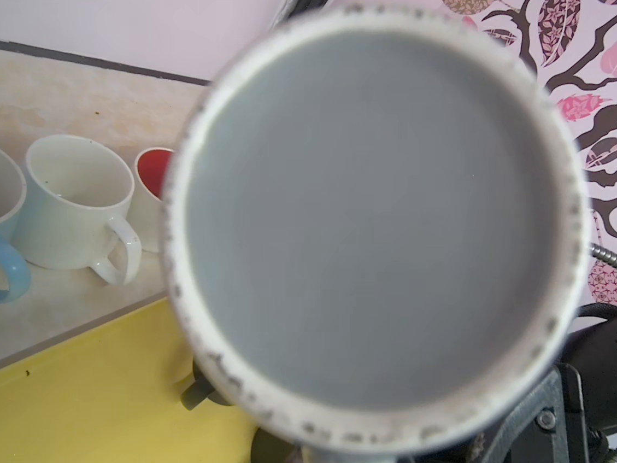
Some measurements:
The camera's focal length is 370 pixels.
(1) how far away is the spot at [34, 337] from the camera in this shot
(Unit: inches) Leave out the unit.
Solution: 12.9
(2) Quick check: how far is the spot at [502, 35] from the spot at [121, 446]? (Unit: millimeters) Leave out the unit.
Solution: 732
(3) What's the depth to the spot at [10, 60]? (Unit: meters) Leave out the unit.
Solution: 0.477
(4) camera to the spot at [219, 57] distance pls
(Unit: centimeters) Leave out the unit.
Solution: 77.0
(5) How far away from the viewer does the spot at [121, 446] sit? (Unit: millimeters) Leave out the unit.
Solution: 316
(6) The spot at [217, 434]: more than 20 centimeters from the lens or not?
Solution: Yes.
